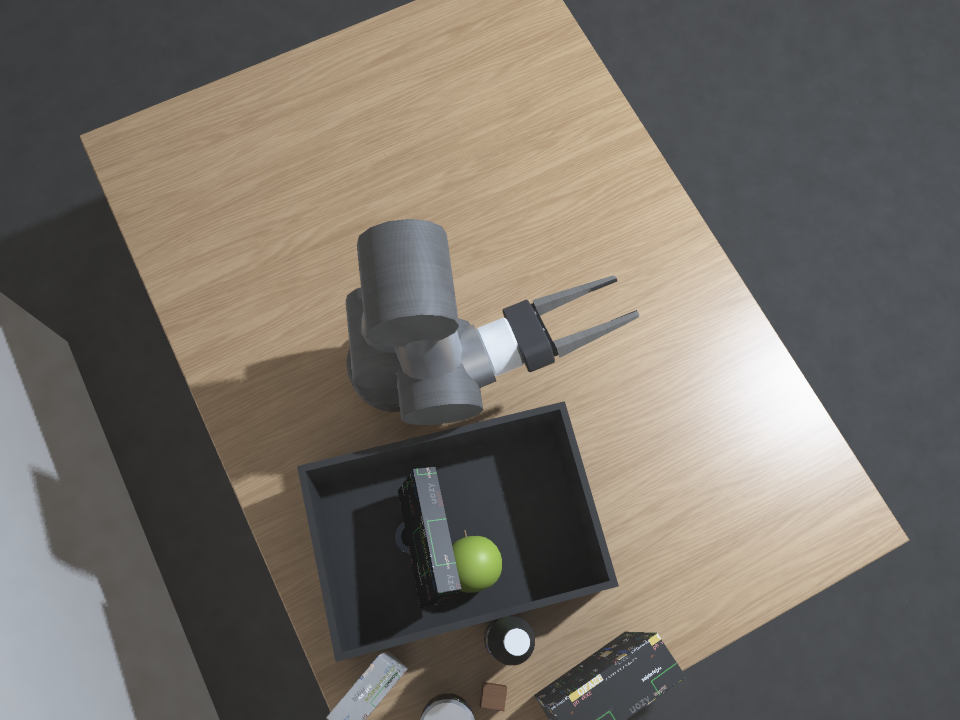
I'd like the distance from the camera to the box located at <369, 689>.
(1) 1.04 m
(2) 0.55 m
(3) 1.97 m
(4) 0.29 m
1
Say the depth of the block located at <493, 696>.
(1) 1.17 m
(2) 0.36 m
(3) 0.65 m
1
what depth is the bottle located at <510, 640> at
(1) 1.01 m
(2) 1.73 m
1
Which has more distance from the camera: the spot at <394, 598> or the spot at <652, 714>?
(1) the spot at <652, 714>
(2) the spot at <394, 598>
1
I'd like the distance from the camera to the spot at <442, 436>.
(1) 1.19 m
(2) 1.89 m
1
